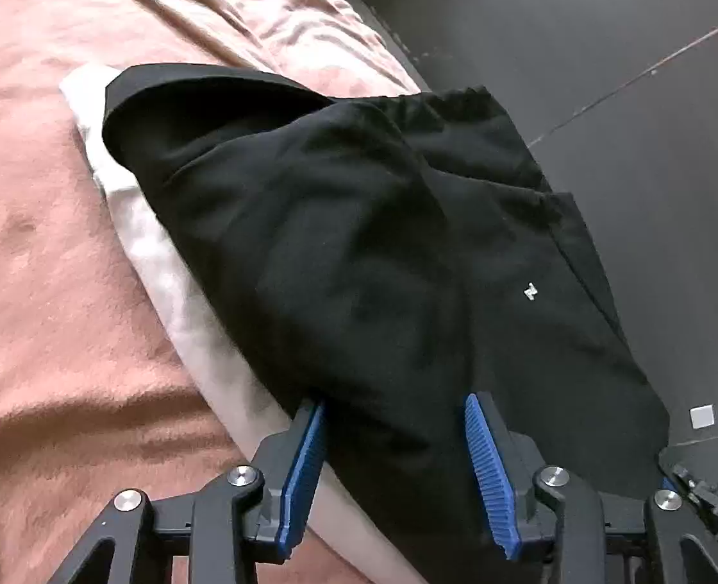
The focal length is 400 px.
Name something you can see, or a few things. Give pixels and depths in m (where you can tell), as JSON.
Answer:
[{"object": "bed", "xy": [7, 301]}, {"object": "black garment", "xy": [392, 250], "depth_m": 0.124}]

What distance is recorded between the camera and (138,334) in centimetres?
15.9

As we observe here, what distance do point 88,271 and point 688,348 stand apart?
4.443 feet

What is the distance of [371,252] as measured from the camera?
4.65 inches

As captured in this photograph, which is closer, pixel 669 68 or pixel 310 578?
pixel 310 578

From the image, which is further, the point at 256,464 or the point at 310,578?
the point at 310,578

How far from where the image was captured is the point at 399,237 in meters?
0.128

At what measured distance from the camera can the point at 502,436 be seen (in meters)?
0.092

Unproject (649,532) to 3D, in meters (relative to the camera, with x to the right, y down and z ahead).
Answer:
(0.058, 0.050, 0.053)

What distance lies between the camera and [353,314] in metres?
0.109

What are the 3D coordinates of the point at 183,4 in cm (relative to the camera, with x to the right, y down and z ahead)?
(-14.4, -22.4, 22.9)

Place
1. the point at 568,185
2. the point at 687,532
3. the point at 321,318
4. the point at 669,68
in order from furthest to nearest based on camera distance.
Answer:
the point at 568,185, the point at 669,68, the point at 321,318, the point at 687,532

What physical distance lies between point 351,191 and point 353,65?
25.2 centimetres

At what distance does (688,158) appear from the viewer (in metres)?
0.699

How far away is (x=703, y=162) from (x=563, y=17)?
1.728 ft

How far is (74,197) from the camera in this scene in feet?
0.528

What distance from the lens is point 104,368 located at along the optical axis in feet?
0.478

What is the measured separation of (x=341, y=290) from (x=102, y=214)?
5.61 inches
